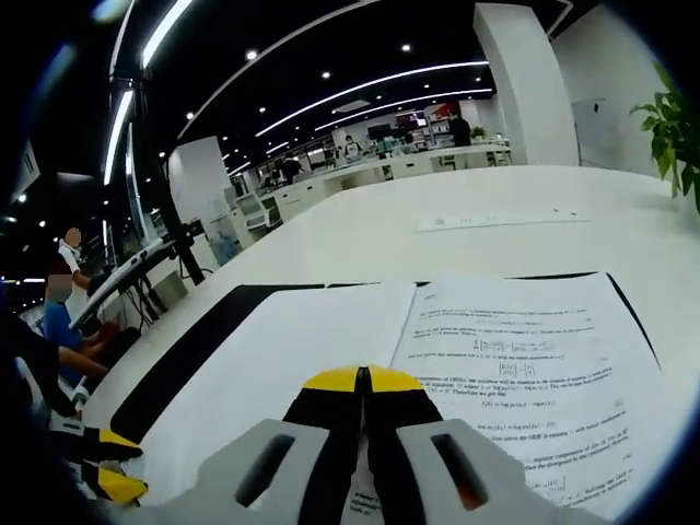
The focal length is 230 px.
**Give me the range from the camera to pixel (481, 183).
[a] 10.6 inches
[b] 5.6 inches
[c] 2.9 inches
[d] 20.3 inches**
d

**From where this photo was taken, how far away is pixel (175, 170)?
[a] 62.4 inches
[b] 117.3 inches**
b

**Camera-wise, pixel (482, 178) or pixel (536, 132), which is closer?
[a] pixel (482, 178)
[b] pixel (536, 132)**
a

**If you measured straight from pixel (330, 247) to pixel (434, 184) with a ruler, what would you get?
[a] 16.5 inches
[b] 36.2 inches**
a

**I want to know how far pixel (392, 225) is from pixel (175, 170).
[a] 183.8 inches
[b] 103.2 inches
[c] 32.5 inches
[d] 57.9 inches**
a

